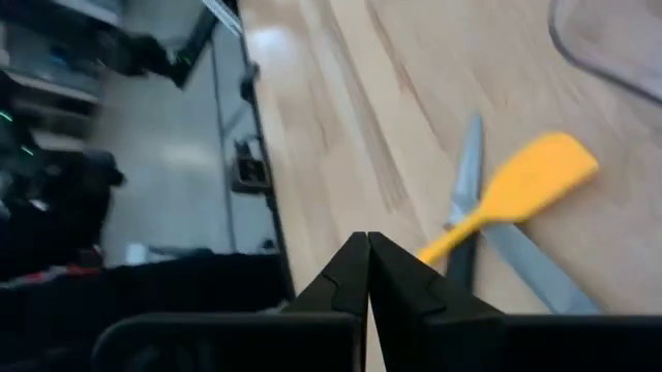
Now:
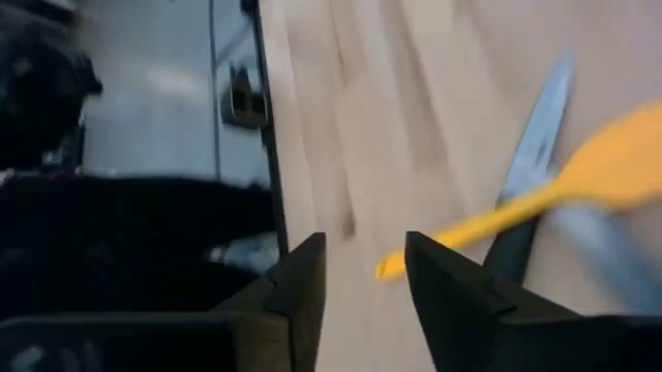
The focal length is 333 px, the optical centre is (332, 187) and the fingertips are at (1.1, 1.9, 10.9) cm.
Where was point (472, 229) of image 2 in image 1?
[432, 250]
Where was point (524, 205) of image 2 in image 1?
[463, 226]
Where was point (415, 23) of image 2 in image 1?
[372, 95]
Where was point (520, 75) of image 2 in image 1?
[449, 131]
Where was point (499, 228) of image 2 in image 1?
[449, 247]
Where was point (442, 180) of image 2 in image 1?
[407, 218]
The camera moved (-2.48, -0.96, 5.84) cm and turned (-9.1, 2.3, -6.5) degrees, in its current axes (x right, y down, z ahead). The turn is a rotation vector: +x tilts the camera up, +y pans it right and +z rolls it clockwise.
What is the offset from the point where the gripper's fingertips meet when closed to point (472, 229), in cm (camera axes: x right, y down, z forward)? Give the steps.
Match in image 1: (432, 250)
Lens distortion: small
Without the rotation = (432, 250) rotated by (9.1, -2.3, 6.5) degrees = (411, 206)
Disparity in x = 411 - 472 = -61 px
Pixels from centre = 411 - 332 = 79 px
Depth = (focal length × move right - pixels from centre × move ahead) / disparity = (333 × (-2.48) - 79 × 5.84) / (-61) = (-825.84 - 461.36) / (-61) = -1287.2 / (-61) = 21.1 cm
Right of the camera = (x - centre x) × depth / focal length = (472 - 332) × 21.1 / 333 = 8.9 cm
Down from the camera = (y - centre y) × depth / focal length = (229 - 187) × 21.1 / 333 = 2.7 cm
Offset = (right, down, depth) - fingertips = (8.9, 2.7, 21.1) - (1.1, 1.9, 10.9) = (7.8, 0.8, 10.2) cm
Would closing now pinch that exact spot? no
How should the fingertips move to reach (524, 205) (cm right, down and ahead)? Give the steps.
Match in image 1: (463, 226)
Lens distortion: small
Without the rotation = (463, 226) rotated by (9.1, -2.3, 6.5) degrees = (445, 186)
Disparity in x = 445 - 524 = -79 px
Pixels from centre = 445 - 332 = 113 px
Depth = (focal length × move right - pixels from centre × move ahead) / disparity = (333 × (-2.48) - 113 × 5.84) / (-79) = (-825.84 - 659.92) / (-79) = -1485.76 / (-79) = 18.8 cm
Right of the camera = (x - centre x) × depth / focal length = (524 - 332) × 18.8 / 333 = 10.8 cm
Down from the camera = (y - centre y) × depth / focal length = (205 - 187) × 18.8 / 333 = 1.0 cm
Offset = (right, down, depth) - fingertips = (10.8, 1.0, 18.8) - (1.1, 1.9, 10.9) = (9.7, -0.9, 7.9) cm
Would closing now pinch that exact spot? no
